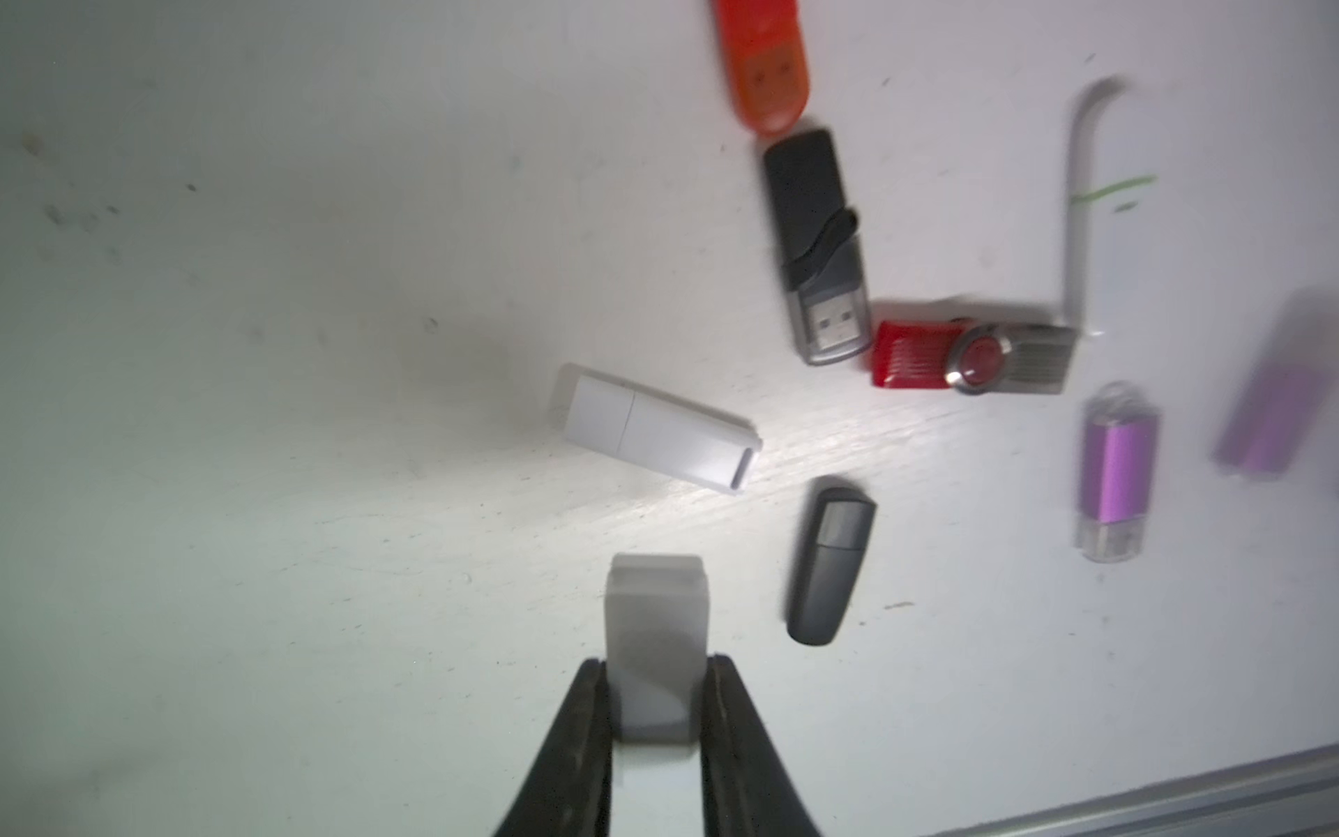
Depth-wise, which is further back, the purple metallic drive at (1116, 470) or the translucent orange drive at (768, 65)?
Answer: The purple metallic drive
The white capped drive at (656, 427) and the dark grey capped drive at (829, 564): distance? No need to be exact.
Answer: 3 inches
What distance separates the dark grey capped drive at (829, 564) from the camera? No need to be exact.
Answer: 6 inches
